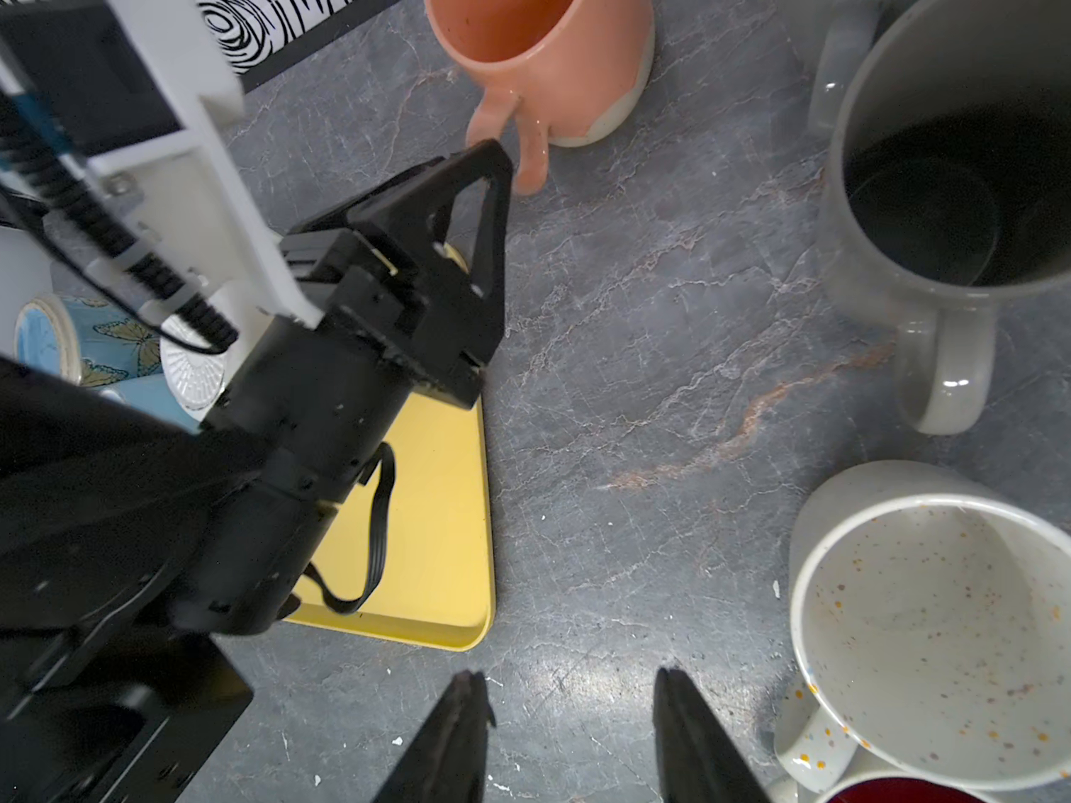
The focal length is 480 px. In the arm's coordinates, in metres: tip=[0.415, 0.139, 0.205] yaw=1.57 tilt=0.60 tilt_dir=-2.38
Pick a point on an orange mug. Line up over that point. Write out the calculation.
Orange mug: pixel (551, 66)
Where the gripper would land: (711, 502)
Error right in the picture ≈ -0.053 m
Error up in the picture ≈ 0.187 m
Picture right, in the arm's axes = (cos(yaw), sin(yaw)) = (cos(1.57), sin(1.57)) = (0.001, 1.000)
Picture up, in the arm's axes = (-sin(yaw), cos(yaw)) = (-1.000, 0.001)
Move = error right × picture right + error up × picture up = -0.053 × (0.001, 1.000) + 0.187 × (-1.000, 0.001) = (-0.187, -0.053) m
New position = tip + move = (0.415, 0.139) + (-0.187, -0.053) = (0.228, 0.086) m
Distance to move = √((-0.187)² + (-0.053)²) = 0.194 m
Lined up before moving (within 0.02 m)? 0.194 ≥ 0.02, so no
